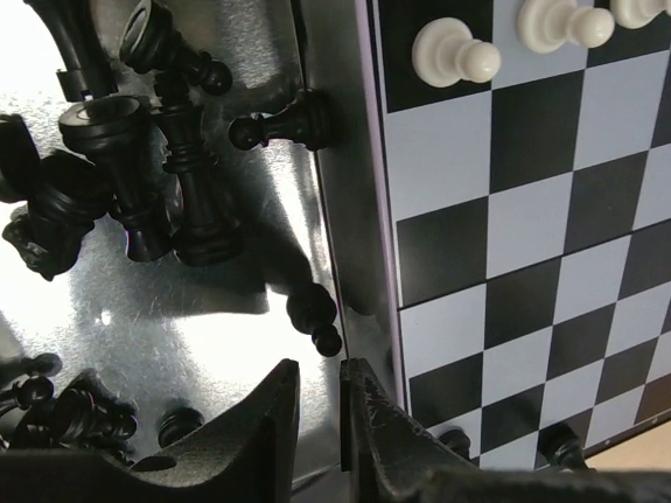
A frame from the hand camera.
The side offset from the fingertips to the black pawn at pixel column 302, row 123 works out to 0.5 cm left.
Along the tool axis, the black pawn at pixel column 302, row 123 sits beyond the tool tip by 3.2 cm.
